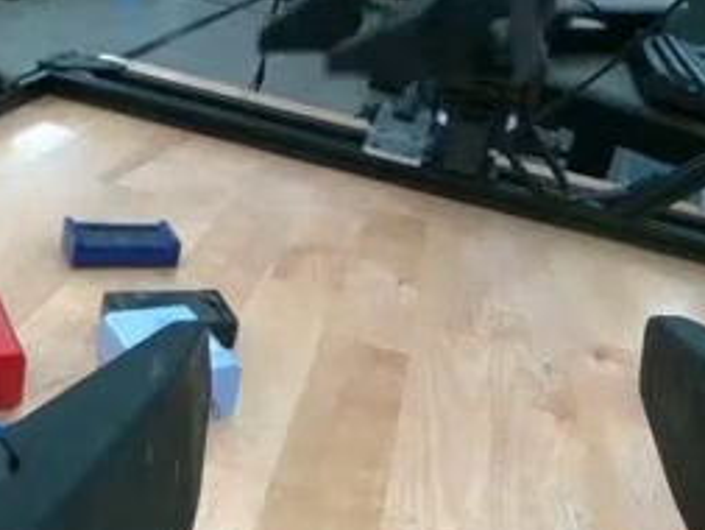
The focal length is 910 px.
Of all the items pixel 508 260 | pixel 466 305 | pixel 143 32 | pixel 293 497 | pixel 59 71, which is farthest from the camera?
pixel 143 32

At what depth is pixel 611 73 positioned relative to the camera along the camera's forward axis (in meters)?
1.066

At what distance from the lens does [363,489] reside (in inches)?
15.40

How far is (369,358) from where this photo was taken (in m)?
0.489

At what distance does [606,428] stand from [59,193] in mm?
369

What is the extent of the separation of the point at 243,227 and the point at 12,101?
0.816 feet

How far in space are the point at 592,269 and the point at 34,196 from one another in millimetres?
403

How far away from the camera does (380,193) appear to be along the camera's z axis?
732 millimetres

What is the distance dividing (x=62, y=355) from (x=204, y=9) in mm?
4089

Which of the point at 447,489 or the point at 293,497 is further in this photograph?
the point at 447,489

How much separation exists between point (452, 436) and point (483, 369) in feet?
0.245

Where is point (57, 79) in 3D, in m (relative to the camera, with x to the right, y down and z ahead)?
(-0.255, -0.160, 0.764)

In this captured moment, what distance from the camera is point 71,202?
58.3 centimetres

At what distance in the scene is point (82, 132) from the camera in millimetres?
707

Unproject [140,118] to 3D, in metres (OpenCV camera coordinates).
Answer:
(-0.183, -0.126, 0.768)

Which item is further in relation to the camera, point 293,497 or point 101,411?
point 293,497

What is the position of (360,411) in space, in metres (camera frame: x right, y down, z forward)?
(0.004, 0.070, 0.443)

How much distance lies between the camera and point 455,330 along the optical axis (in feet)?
1.778

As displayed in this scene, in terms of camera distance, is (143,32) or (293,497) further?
(143,32)

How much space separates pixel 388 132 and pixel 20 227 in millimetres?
371

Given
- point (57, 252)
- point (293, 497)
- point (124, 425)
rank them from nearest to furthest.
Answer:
point (124, 425), point (293, 497), point (57, 252)

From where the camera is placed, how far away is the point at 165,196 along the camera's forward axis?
24.70 inches

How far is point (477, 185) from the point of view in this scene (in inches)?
29.76
